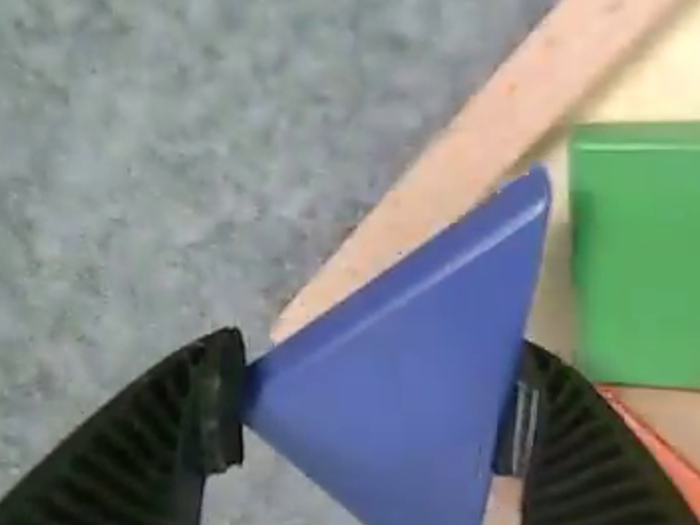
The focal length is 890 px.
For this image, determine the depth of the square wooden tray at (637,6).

10.5 centimeters

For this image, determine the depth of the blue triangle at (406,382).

11.6 centimeters

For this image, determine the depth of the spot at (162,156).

15.1 centimeters

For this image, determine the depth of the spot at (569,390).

11.2 centimeters

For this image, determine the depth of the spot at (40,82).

15.3 centimeters

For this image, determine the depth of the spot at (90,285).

17.0 centimeters

